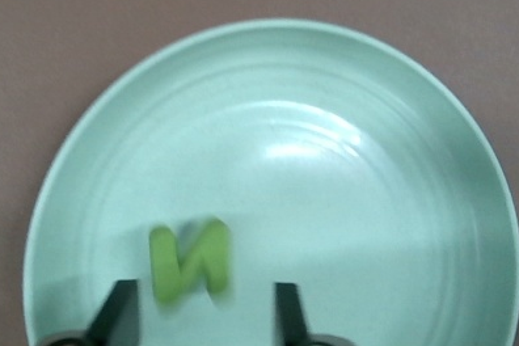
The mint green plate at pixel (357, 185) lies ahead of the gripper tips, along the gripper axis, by 2.5 in.
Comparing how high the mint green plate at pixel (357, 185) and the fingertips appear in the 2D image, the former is higher.
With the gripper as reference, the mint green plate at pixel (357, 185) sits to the right.
